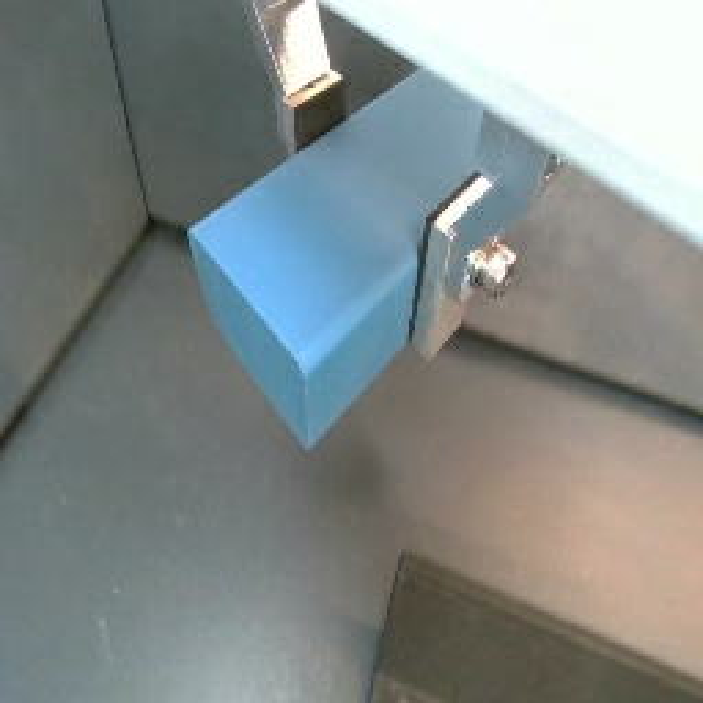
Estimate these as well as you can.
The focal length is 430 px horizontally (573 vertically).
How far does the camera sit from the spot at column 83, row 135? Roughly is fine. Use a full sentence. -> From where the picture was taken, the spot at column 83, row 135 is about 10 inches away.
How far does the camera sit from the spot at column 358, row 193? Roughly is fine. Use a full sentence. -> From where the picture was taken, the spot at column 358, row 193 is about 5 inches away.
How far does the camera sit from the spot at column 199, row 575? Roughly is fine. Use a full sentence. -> From where the picture was taken, the spot at column 199, row 575 is about 8 inches away.
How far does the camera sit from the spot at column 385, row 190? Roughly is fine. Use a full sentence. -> From where the picture was taken, the spot at column 385, row 190 is about 6 inches away.
